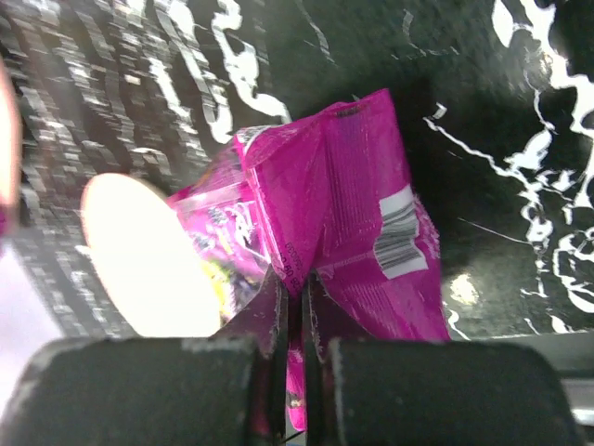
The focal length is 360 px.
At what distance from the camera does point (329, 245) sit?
13.0 cm

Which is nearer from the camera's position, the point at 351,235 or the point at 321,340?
the point at 321,340

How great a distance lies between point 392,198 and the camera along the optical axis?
0.141 m

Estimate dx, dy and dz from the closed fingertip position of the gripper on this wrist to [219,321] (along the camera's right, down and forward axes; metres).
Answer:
(-0.072, 0.066, 0.182)

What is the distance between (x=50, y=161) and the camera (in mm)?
442

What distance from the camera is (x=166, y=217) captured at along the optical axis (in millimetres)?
317

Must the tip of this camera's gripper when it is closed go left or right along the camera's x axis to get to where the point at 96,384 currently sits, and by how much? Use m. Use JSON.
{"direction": "left", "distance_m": 0.016}

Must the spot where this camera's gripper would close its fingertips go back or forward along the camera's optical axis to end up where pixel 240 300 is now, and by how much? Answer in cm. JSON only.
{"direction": "forward", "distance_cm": 2.0}

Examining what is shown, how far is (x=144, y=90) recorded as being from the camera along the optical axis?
0.287 meters

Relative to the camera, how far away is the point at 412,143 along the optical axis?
0.181 metres

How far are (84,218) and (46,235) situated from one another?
0.168 metres

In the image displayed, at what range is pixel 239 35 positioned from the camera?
216 millimetres

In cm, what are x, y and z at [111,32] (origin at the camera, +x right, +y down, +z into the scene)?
(-14.9, -15.3, 28.4)

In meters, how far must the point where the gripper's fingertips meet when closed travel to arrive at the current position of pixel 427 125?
0.095

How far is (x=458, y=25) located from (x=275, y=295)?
0.135m

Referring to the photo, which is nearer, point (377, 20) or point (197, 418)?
point (197, 418)

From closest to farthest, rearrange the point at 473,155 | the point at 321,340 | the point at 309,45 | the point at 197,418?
the point at 197,418
the point at 321,340
the point at 473,155
the point at 309,45

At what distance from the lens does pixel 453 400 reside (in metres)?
0.030

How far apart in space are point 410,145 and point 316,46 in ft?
0.238

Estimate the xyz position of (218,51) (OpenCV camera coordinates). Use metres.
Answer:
(-0.052, -0.112, 0.230)

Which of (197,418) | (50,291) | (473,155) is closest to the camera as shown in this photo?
(197,418)

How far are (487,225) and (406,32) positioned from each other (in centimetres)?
9.8

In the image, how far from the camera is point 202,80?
0.810ft

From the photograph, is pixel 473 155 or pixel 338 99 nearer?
pixel 473 155

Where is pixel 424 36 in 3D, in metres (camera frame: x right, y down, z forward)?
(0.055, -0.085, 0.160)

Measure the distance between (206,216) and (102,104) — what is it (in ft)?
0.789

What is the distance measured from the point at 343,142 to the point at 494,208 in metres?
0.087
